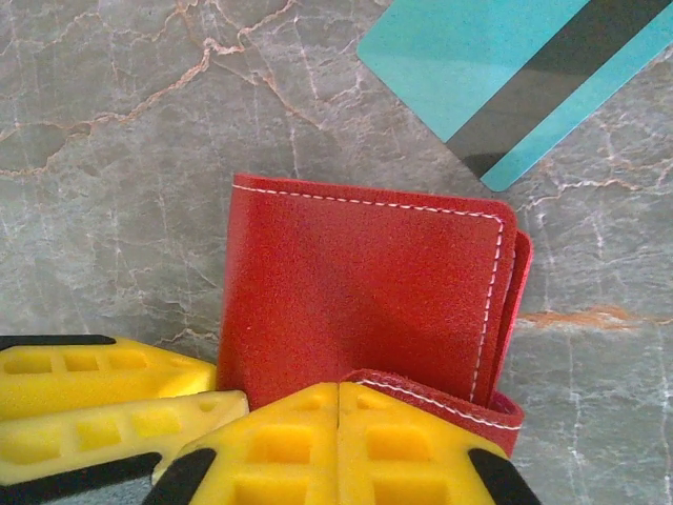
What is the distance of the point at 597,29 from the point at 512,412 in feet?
0.29

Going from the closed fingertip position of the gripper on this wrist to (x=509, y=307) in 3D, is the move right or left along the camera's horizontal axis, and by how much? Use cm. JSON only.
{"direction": "right", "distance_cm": 3.8}

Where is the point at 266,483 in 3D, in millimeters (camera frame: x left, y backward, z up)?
(11, -58, -33)

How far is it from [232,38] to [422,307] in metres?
0.09

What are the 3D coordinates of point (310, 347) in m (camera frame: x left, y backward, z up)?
(0.008, -0.109, -0.026)

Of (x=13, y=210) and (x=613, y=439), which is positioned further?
(x=13, y=210)

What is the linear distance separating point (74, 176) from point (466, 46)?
0.14m

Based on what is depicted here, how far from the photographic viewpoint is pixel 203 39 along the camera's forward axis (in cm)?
12.3

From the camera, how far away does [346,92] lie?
0.11 meters

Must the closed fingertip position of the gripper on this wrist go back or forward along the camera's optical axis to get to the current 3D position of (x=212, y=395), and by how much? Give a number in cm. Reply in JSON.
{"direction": "forward", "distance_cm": 1.8}

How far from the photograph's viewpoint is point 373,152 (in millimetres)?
110

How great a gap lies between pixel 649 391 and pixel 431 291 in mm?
56

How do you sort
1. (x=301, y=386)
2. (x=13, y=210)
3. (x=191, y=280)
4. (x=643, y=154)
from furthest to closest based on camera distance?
(x=13, y=210) → (x=191, y=280) → (x=301, y=386) → (x=643, y=154)

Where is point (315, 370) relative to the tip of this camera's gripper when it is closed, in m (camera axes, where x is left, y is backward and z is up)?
(0.007, -0.016, 0.003)

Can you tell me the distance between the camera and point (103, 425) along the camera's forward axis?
0.299 feet

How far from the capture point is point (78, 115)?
143mm

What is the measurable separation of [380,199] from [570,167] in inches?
1.77

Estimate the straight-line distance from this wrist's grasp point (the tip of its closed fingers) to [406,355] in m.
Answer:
0.02

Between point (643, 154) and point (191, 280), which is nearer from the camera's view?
point (643, 154)

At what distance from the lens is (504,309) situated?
0.10 metres

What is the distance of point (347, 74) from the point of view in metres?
0.11

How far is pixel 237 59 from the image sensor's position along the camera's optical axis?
120 millimetres

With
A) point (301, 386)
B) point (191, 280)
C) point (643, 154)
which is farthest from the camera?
point (191, 280)

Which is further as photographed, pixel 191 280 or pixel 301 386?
pixel 191 280

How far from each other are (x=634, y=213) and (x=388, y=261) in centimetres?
5.7

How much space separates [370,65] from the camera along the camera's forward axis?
0.11 meters

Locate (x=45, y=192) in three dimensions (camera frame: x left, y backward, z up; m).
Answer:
(0.111, -0.153, 0.021)
